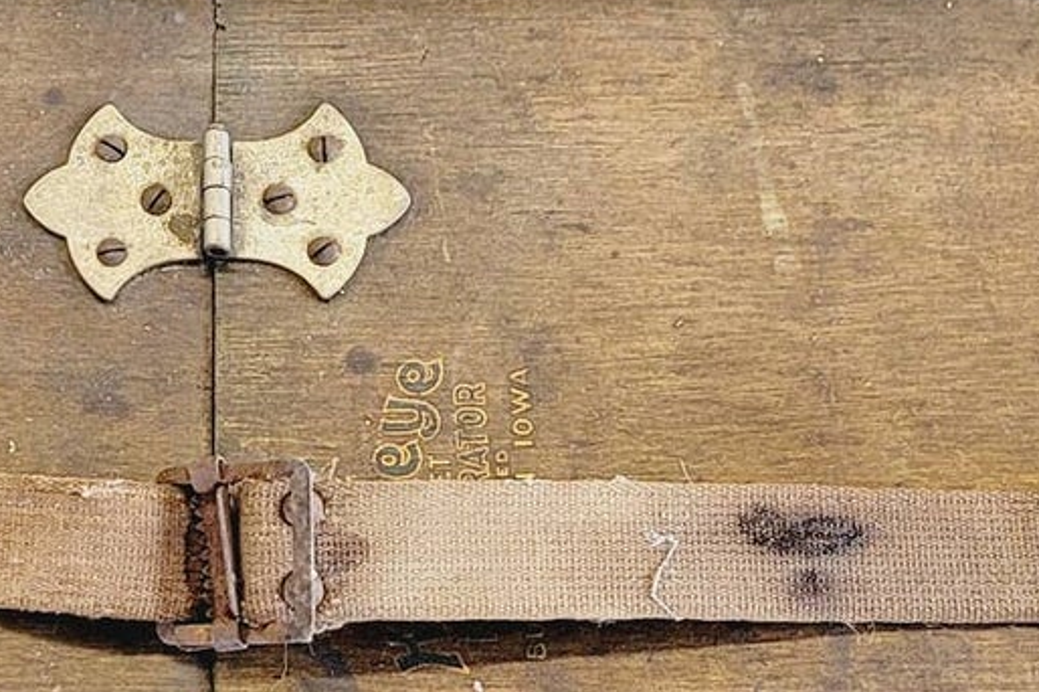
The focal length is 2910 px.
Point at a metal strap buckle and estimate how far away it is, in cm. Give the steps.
Location: (247, 555)
Endpoints: (239, 652), (255, 462)
Size in pixels = √((255 - 239)² + (652 - 462)²) = 191 px
True size ≈ 3.8 cm
Distance = focal length × true size / size in pixels = 2910 × 3.8 / 191 = 57.9 cm
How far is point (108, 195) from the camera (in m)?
0.617
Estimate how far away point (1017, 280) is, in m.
0.607
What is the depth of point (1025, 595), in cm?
57.8
